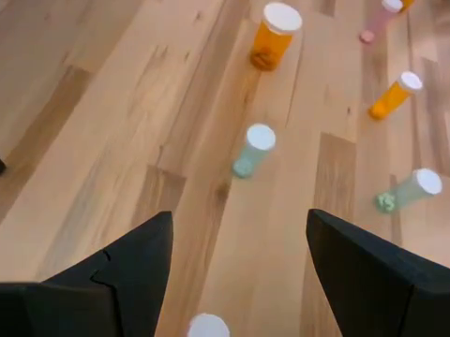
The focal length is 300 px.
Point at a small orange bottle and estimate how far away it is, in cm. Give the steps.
Location: (282, 20)
Opposite edges: (257, 32), (290, 42)
Apparent size = sqrt((290 - 257)^2 + (42 - 32)^2) = 34 px
Real size ≈ 4.1 cm
Depth = focal length * real size / apparent size = 300 * 4.1 / 34 = 36.2 cm
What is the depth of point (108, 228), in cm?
26.5
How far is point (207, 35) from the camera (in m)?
0.397
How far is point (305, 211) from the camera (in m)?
0.313
